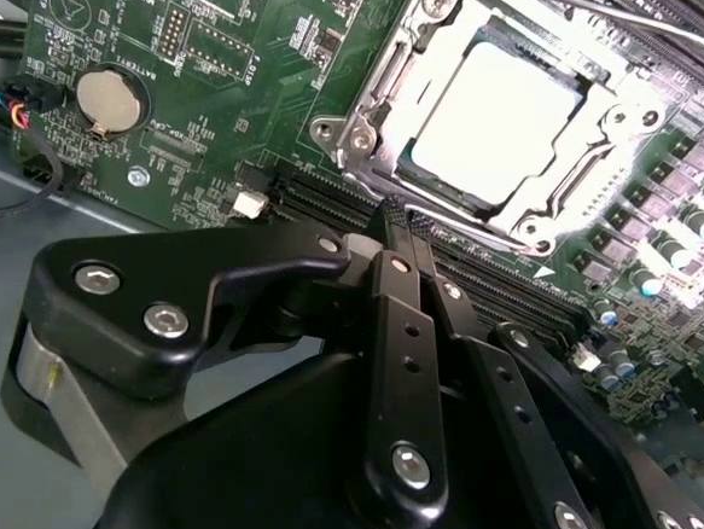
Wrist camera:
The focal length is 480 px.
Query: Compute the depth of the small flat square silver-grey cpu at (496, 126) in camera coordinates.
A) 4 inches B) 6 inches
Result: B)
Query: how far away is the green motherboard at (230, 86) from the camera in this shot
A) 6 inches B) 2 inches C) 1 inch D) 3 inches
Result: A)
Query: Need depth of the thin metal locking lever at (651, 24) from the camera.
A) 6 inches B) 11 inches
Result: A)
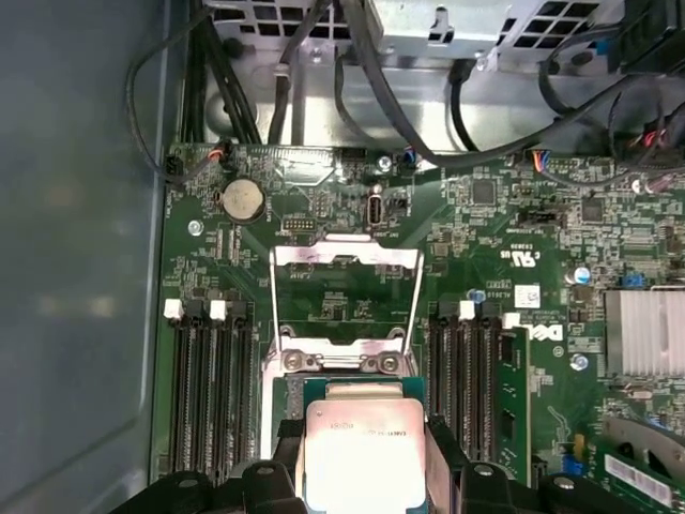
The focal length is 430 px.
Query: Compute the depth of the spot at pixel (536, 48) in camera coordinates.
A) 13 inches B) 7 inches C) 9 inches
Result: C)
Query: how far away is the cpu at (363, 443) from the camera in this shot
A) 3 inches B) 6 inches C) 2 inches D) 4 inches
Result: B)
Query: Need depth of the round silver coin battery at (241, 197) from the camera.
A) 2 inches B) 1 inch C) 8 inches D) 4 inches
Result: C)
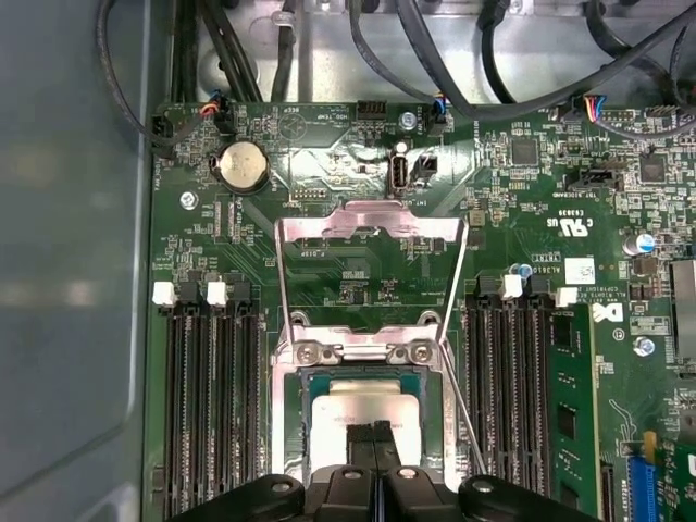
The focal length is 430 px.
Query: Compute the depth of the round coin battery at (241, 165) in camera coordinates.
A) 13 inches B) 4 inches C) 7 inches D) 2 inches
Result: C)
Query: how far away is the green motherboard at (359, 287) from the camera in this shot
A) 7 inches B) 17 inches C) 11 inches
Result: A)
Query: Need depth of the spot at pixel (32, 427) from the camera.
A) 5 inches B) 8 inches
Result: A)
